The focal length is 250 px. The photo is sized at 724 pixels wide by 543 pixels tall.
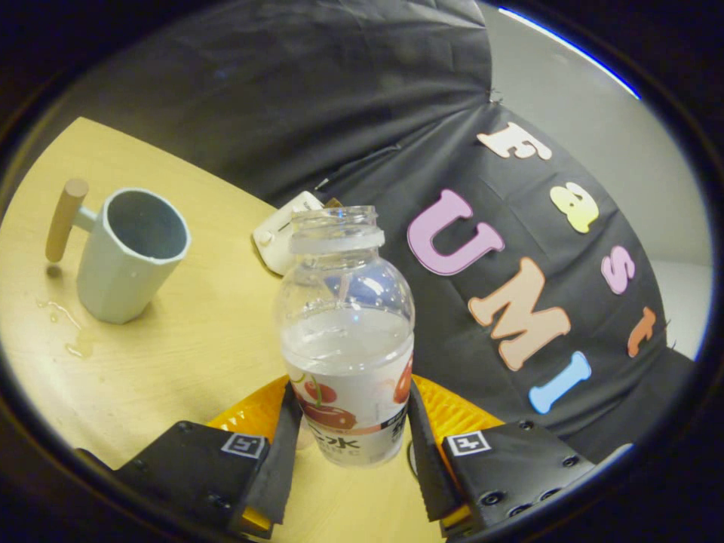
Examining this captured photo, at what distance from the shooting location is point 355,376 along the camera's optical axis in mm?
88

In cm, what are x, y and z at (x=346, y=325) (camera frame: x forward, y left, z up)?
(9.1, 0.6, -2.3)

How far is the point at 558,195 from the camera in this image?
2.432 feet

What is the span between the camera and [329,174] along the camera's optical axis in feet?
3.405

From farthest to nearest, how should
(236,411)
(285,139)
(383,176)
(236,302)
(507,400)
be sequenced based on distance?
1. (383,176)
2. (285,139)
3. (507,400)
4. (236,302)
5. (236,411)

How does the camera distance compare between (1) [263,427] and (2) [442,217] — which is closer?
(1) [263,427]

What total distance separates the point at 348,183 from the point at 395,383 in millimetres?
1067

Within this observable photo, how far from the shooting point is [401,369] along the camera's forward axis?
0.322 feet

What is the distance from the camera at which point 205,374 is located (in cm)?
21.8

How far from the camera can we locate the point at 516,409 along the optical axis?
58.8cm

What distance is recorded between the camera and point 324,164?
3.211ft

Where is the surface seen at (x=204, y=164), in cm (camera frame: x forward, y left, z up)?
(69.0, 57.6, 45.9)

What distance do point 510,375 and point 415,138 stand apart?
3.956ft

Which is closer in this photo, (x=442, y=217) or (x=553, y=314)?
(x=553, y=314)

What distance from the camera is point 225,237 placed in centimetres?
47.0

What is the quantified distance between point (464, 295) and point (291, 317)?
0.768 metres

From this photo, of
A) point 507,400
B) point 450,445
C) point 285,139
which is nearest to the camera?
point 450,445

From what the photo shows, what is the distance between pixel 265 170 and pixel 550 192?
1178mm

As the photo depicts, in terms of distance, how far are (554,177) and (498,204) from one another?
0.385 metres

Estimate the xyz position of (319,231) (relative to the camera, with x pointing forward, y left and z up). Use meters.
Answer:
(0.093, 0.016, 0.018)

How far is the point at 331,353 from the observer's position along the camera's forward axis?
0.293 feet

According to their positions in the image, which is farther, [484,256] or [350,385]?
[484,256]

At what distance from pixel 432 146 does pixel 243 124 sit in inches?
31.64
